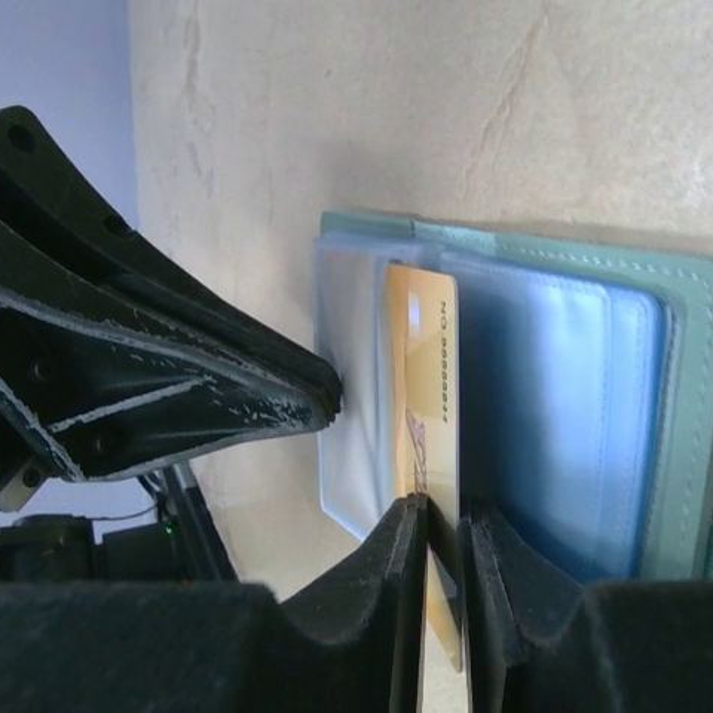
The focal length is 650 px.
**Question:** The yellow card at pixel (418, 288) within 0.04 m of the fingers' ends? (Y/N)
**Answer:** N

